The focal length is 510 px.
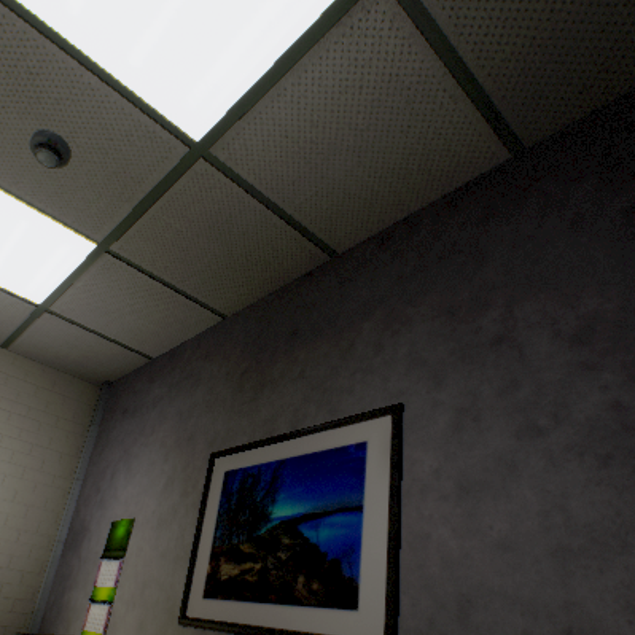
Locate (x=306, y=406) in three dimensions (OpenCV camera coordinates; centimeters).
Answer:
(-6, 44, 243)

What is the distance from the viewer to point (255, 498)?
2.35m

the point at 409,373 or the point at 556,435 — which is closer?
the point at 556,435

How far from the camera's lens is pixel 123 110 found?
2.22 metres

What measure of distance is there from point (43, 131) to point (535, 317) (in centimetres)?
219

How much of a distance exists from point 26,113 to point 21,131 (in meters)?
0.11

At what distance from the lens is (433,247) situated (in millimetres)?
2334

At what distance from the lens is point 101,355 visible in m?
4.11

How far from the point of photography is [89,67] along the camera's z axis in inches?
82.2

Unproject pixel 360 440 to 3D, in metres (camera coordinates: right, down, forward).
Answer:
(0.17, 0.52, 2.07)

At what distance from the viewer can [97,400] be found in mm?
4456

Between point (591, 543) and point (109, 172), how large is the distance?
245cm

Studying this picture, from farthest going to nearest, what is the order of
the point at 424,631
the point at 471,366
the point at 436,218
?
the point at 436,218
the point at 471,366
the point at 424,631

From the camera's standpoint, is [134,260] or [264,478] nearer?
[264,478]

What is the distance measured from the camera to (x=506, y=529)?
150 centimetres

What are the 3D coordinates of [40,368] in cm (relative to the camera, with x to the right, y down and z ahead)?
(-246, 47, 435)

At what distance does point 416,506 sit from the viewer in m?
1.75

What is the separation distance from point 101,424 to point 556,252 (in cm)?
382

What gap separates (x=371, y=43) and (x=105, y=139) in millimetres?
1207

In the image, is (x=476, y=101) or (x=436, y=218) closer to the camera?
(x=476, y=101)

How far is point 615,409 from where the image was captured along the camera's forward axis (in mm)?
1472

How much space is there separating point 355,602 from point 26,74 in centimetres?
240

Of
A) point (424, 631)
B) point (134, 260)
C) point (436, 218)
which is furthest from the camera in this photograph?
point (134, 260)
